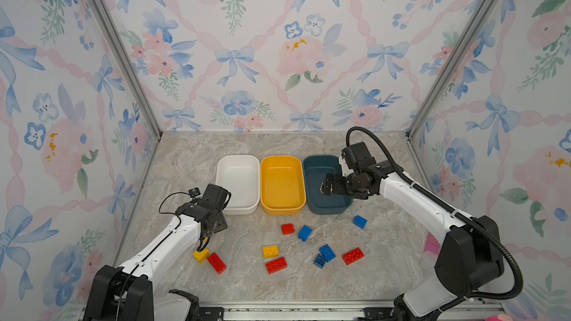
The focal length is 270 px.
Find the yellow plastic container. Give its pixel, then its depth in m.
(283, 180), 1.064 m
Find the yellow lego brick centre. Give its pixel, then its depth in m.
(270, 251), 0.882 m
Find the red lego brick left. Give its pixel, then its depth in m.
(215, 261), 0.845 m
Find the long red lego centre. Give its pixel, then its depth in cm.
(273, 267), 83.9 cm
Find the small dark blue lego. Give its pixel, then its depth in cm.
(320, 261), 84.8 cm
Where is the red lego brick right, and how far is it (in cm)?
(357, 254), 86.2 cm
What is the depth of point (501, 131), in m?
0.786
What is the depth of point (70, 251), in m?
0.717
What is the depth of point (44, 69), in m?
0.627
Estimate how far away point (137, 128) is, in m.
1.092
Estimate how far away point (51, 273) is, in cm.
65.3
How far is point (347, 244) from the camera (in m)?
0.905
